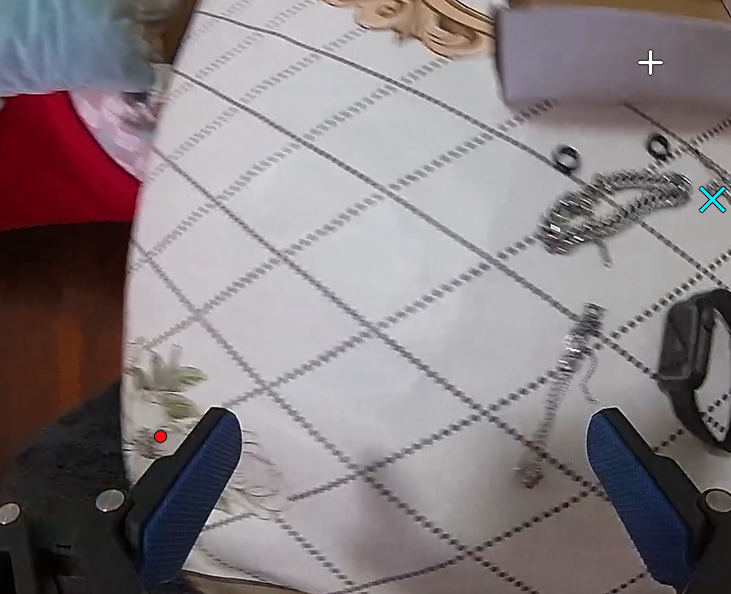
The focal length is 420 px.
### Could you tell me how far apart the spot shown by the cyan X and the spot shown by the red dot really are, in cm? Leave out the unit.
33.4

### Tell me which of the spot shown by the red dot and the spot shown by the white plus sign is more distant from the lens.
spot shown by the red dot

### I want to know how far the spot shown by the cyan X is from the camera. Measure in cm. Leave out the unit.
15.5

